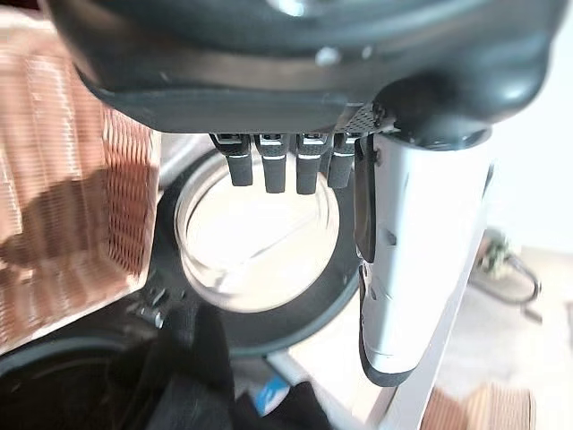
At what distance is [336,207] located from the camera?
0.50 meters

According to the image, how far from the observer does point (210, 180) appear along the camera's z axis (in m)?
0.55

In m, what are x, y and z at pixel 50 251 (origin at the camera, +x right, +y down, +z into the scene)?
(-0.324, 0.053, 0.386)

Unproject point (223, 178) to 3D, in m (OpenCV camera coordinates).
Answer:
(-0.138, -0.063, 0.563)

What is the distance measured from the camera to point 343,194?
1.603 feet

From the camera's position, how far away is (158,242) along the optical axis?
19.28 inches

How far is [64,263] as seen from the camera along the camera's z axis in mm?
409

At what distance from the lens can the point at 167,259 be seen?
49.2 centimetres

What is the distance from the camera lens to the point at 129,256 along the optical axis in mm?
461

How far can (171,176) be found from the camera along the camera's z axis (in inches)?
20.05

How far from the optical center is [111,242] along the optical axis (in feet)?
1.49

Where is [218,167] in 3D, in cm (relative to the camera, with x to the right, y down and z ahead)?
(-14.5, -8.2, 55.2)
